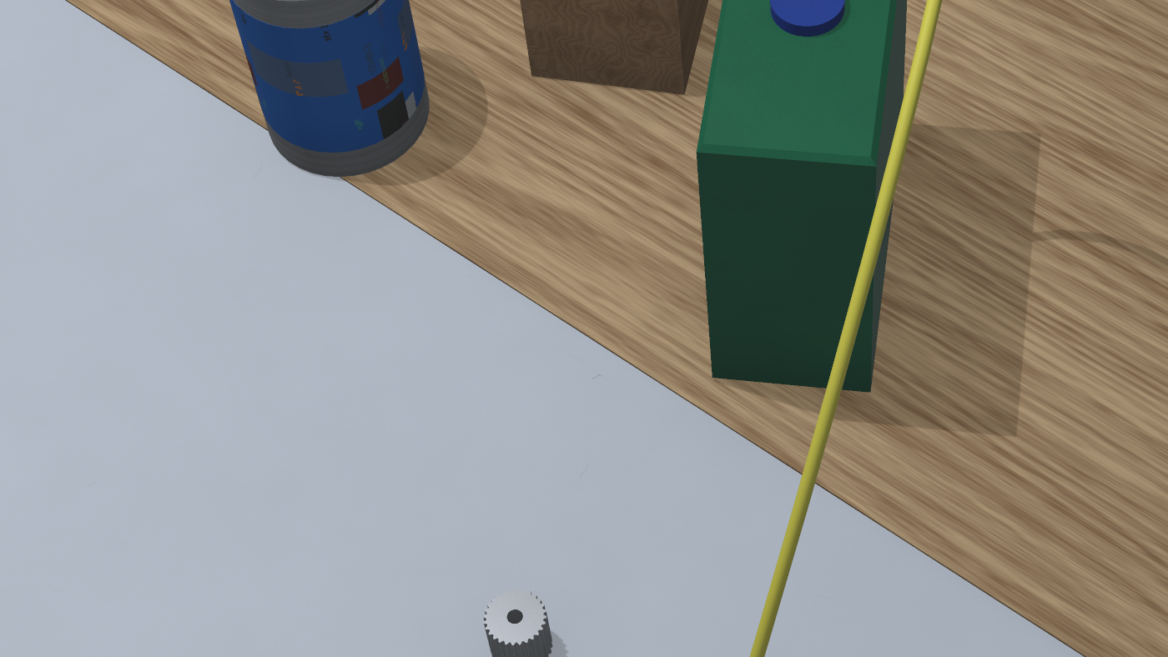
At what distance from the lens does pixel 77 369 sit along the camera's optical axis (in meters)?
0.916

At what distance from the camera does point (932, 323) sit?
0.896 metres

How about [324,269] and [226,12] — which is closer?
[324,269]

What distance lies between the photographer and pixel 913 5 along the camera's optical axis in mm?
978

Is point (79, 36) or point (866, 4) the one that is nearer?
point (866, 4)

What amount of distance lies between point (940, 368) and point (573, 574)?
0.148 meters

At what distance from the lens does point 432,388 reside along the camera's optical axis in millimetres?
899

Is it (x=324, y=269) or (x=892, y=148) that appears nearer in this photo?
(x=892, y=148)

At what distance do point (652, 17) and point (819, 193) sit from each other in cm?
16.3

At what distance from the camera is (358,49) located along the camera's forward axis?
0.898 m

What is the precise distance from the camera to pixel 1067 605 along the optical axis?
0.831m

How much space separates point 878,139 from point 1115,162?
0.183 meters

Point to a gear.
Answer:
[517, 625]

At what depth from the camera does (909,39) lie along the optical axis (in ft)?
3.177

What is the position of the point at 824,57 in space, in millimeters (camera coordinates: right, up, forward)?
(75, 85, 796)

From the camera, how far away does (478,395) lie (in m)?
0.896

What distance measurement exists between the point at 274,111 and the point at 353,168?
38 mm

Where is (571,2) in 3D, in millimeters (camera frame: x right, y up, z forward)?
(-4, 120, 930)
